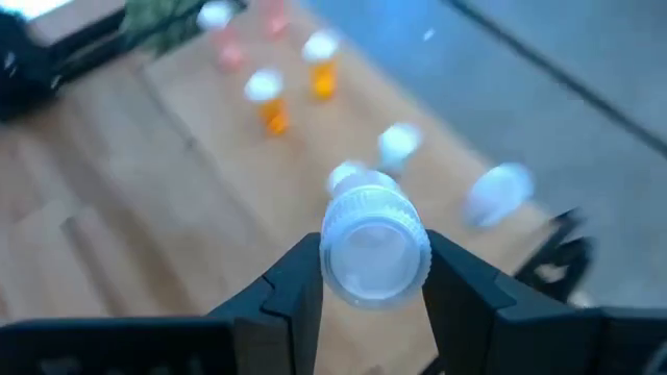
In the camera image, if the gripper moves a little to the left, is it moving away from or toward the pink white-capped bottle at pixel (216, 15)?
Toward
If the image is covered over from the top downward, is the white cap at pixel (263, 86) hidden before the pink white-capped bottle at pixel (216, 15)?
No
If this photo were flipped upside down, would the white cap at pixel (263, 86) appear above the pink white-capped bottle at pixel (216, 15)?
Yes
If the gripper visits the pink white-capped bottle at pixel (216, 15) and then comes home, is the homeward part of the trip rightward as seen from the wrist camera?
Yes
